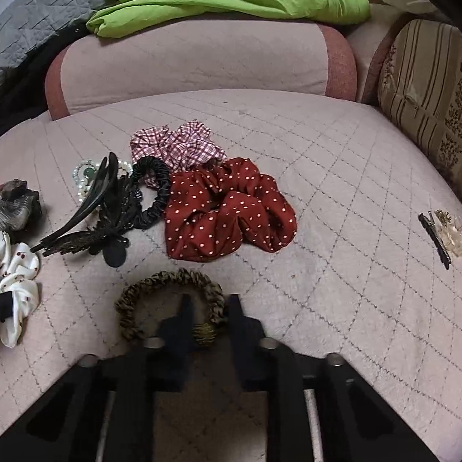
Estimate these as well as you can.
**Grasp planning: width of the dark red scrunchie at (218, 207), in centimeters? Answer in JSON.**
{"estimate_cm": 8.1}

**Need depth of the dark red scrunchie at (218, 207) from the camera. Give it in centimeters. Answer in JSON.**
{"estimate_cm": 14.6}

